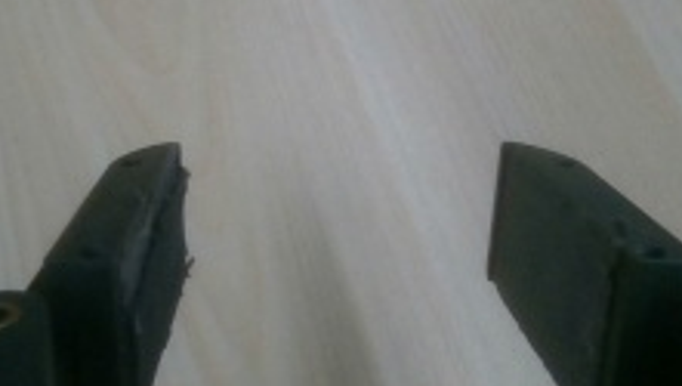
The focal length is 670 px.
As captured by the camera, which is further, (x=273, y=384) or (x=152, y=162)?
(x=273, y=384)

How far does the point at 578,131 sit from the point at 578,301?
0.113 m

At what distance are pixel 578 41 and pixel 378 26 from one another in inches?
2.24

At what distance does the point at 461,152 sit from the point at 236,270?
6.6cm

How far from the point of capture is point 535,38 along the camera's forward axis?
19.2 cm

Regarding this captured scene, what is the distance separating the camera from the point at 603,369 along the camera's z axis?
0.077m

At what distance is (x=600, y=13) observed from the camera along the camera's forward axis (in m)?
0.197

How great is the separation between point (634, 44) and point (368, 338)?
113 mm

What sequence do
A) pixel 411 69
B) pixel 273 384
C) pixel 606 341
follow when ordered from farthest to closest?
pixel 411 69, pixel 273 384, pixel 606 341

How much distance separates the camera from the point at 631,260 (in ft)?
0.242

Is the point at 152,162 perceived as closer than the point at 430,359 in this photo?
Yes

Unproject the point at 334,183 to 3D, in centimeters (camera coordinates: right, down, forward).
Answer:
(-0.2, -0.3, 17.2)

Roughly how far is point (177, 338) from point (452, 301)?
66 mm

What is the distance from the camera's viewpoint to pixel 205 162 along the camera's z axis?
169mm

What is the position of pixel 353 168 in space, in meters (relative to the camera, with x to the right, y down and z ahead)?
(0.003, -0.007, 0.174)

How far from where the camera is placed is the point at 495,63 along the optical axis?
18.7cm

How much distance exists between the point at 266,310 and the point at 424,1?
9.7 cm

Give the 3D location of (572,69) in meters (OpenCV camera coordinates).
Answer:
(0.064, -0.034, 0.190)

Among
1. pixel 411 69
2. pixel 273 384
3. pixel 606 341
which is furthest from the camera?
pixel 411 69

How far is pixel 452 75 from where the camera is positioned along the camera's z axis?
7.27 inches

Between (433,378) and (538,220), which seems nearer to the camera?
(538,220)

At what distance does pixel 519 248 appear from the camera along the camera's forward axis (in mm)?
98

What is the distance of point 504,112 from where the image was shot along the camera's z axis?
18.3 centimetres
